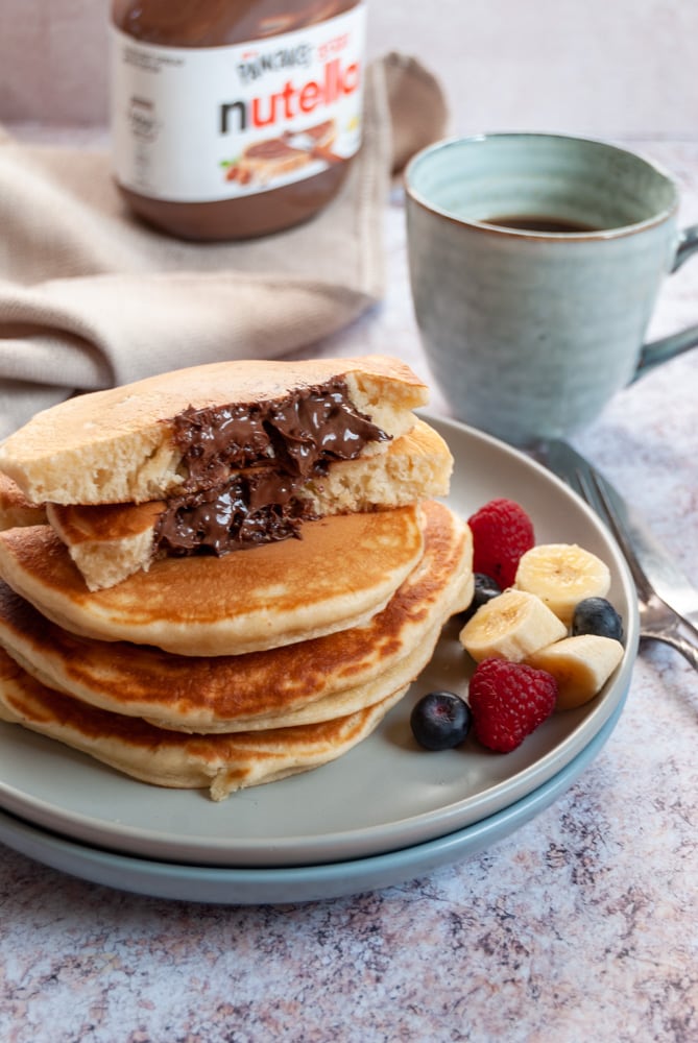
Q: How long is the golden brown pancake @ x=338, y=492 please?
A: 9.7cm
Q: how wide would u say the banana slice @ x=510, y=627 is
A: 2.4cm
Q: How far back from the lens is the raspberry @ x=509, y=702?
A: 39.7cm
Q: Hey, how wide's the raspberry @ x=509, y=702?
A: 1.9cm
